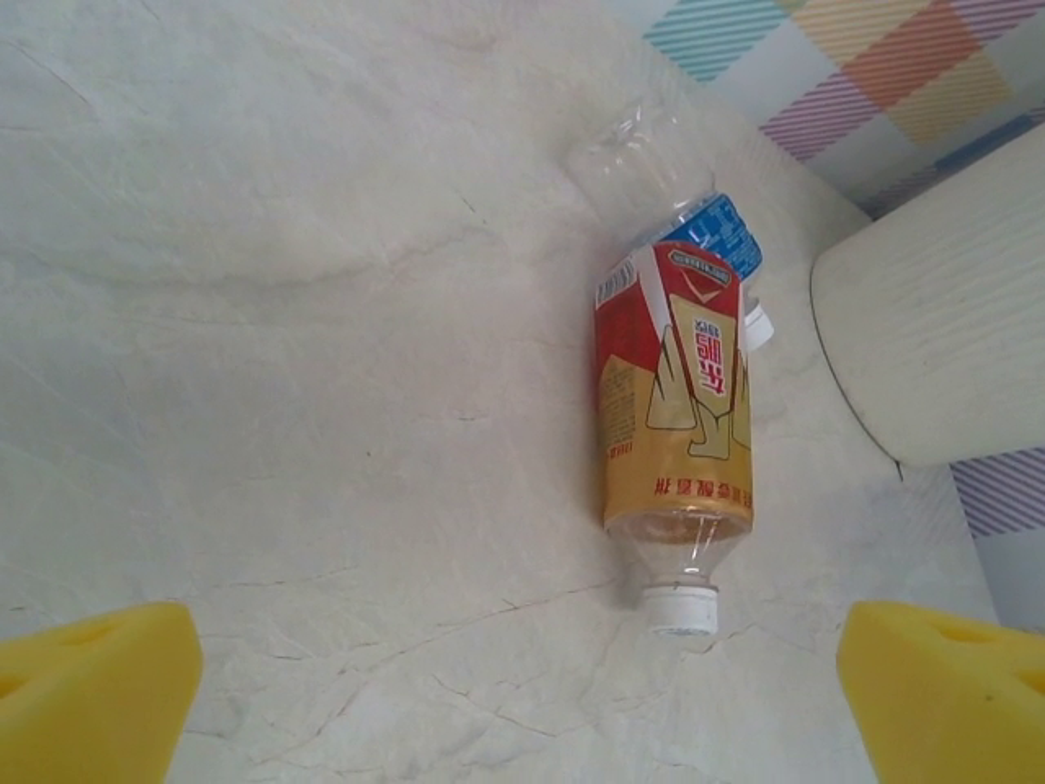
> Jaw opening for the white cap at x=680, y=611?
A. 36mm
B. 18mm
B.
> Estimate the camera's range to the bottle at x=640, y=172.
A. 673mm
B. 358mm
B.
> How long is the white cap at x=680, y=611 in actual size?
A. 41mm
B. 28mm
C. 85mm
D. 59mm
B.
